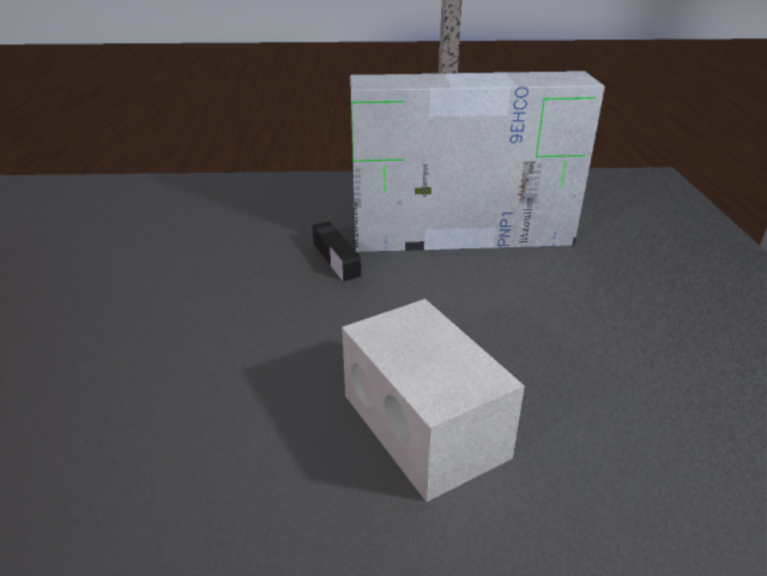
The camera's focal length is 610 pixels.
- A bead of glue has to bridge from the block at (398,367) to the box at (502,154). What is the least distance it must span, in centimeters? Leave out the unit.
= 17.2
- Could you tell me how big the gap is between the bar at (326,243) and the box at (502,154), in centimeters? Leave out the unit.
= 1.3
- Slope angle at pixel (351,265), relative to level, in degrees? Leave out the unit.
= 89
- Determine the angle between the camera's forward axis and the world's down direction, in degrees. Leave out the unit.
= 57
